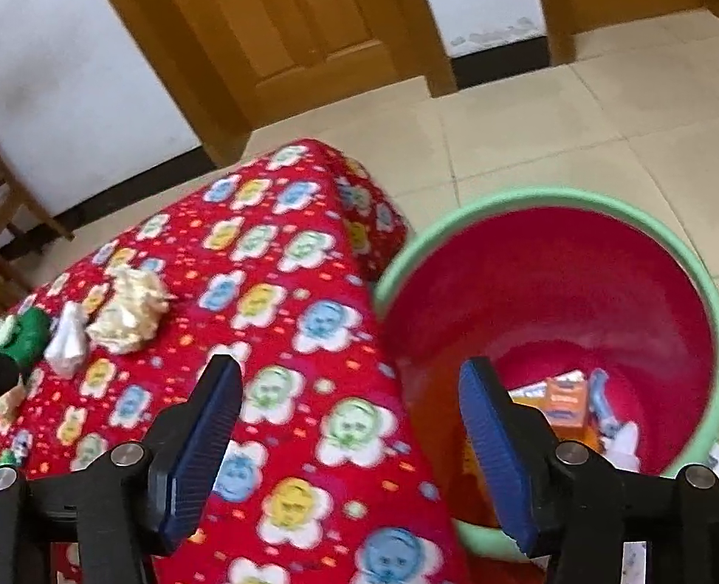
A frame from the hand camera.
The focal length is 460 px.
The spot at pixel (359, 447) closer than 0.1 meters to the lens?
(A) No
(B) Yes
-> A
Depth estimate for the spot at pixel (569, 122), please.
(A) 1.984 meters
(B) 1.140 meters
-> B
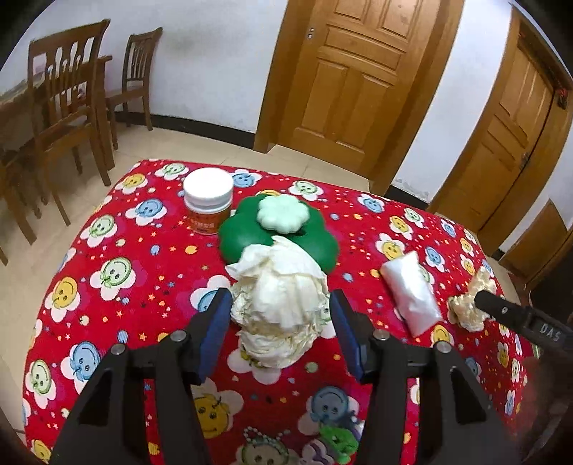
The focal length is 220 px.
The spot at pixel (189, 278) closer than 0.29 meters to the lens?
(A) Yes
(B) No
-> A
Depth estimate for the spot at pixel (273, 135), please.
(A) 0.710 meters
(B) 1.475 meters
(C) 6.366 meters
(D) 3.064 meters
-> B
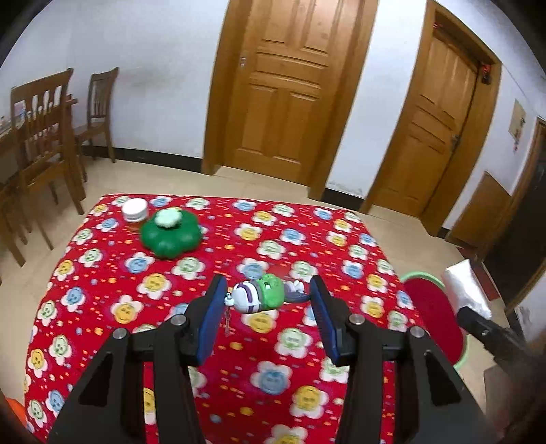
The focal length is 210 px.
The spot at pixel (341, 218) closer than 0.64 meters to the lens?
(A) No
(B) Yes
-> B
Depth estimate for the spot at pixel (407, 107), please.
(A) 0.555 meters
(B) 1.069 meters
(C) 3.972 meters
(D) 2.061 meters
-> B
